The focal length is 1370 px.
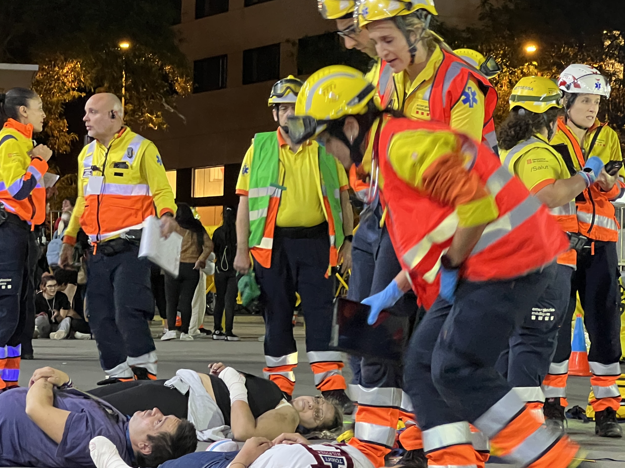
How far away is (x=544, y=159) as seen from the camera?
7.18 meters

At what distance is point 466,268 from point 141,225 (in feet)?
14.8

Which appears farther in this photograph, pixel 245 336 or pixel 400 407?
pixel 245 336

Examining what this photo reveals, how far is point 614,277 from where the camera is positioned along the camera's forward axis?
318 inches

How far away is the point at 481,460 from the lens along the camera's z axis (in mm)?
5512

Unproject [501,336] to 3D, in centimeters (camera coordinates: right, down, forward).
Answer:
(66, 36, 476)

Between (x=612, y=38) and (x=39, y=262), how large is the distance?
2373 centimetres

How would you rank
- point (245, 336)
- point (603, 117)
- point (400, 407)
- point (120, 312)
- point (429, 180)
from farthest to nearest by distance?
point (603, 117) > point (245, 336) > point (120, 312) > point (400, 407) > point (429, 180)

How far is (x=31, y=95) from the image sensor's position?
378 inches

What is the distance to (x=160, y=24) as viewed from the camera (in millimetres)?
40156

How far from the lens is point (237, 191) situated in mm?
9047

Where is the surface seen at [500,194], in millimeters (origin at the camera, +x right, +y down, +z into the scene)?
(653, -137, 4745)

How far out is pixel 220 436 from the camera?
6.51 meters

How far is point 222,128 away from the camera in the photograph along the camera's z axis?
5156 centimetres

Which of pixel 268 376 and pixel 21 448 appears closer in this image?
pixel 21 448

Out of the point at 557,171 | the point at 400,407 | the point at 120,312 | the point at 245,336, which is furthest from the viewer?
the point at 245,336

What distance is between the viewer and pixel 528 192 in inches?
191

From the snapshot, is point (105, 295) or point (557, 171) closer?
point (557, 171)

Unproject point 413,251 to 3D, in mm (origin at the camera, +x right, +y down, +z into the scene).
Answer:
(350, 59, 4737)

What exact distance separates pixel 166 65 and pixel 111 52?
2.37 metres

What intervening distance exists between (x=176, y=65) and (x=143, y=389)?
34777 mm

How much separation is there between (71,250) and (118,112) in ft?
3.25

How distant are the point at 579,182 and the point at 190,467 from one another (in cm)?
283
